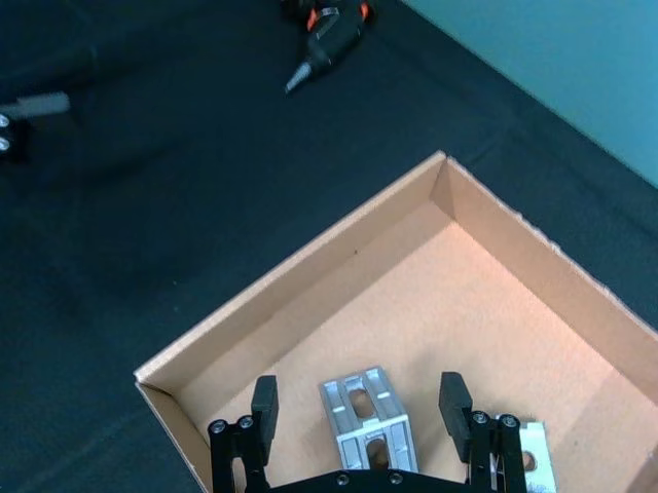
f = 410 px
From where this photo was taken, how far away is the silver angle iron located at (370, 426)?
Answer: 18.3 centimetres
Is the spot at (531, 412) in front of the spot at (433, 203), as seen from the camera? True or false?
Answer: true
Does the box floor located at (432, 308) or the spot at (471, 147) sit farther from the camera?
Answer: the spot at (471, 147)
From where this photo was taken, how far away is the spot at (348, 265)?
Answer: 24.3 centimetres
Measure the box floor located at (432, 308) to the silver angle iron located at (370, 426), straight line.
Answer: 8.0 centimetres
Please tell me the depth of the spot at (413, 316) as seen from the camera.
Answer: 23.0 centimetres
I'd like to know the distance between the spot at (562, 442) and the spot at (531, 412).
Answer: 2.0 centimetres
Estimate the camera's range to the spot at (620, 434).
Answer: 20.7 centimetres
